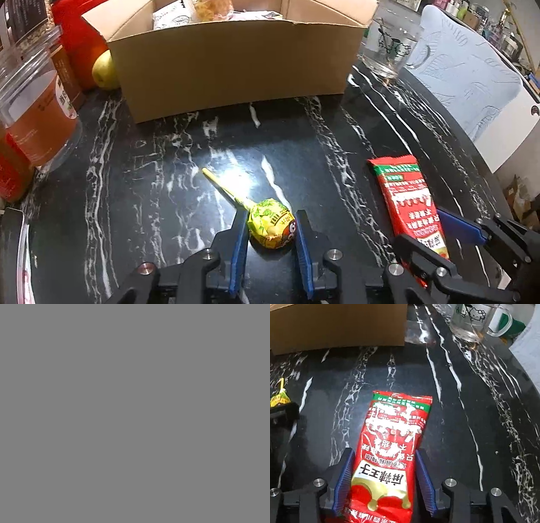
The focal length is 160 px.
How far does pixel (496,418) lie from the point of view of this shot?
16.5 cm.
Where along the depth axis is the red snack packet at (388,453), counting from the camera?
Looks like 11.8 cm.
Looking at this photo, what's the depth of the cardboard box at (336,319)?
It's 16.8 cm away.
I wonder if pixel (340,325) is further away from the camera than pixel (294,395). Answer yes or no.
yes
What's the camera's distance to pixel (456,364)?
It's 21.3 cm away.
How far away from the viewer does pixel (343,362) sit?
Estimated at 19.2 cm.
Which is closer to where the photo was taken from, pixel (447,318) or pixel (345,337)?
Pixel (345,337) is nearer.
